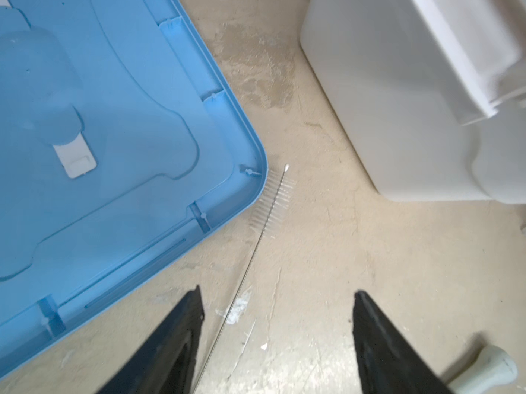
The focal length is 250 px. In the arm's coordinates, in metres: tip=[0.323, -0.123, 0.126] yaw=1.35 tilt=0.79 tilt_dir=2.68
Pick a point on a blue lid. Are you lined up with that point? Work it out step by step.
Blue lid: at (98, 153)
Going straight down, the gripper lands at: (241, 275)
Offset right in the image ≈ -0.110 m
Offset up in the image ≈ 0.083 m
Image right, in the arm's axes = (cos(yaw), sin(yaw)) = (cos(1.35), sin(1.35)) = (0.219, 0.976)
Image up, in the arm's axes = (-sin(yaw), cos(yaw)) = (-0.976, 0.219)
Move = offset right × image right + offset up × image up = -0.110 × (0.219, 0.976) + 0.083 × (-0.976, 0.219) = (-0.105, -0.089) m
New position = tip + move = (0.323, -0.123) + (-0.105, -0.089) = (0.218, -0.212) m
Distance to move = √((-0.105)² + (-0.089)²) = 0.138 m
Lined up (within 0.02 m)? 0.138 ≥ 0.02, so no
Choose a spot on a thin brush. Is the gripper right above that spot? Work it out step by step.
Thin brush: at (272, 205)
Going straight down, the gripper lands at: (241, 275)
Offset right in the image ≈ 0.024 m
Offset up in the image ≈ 0.052 m
Image right, in the arm's axes = (cos(yaw), sin(yaw)) = (cos(1.35), sin(1.35)) = (0.219, 0.976)
Image up, in the arm's axes = (-sin(yaw), cos(yaw)) = (-0.976, 0.219)
Move = offset right × image right + offset up × image up = 0.024 × (0.219, 0.976) + 0.052 × (-0.976, 0.219) = (-0.045, 0.035) m
New position = tip + move = (0.323, -0.123) + (-0.045, 0.035) = (0.278, -0.088) m
Distance to move = √((-0.045)² + 0.035²) = 0.057 m
Lined up (within 0.02 m)? 0.057 ≥ 0.02, so no
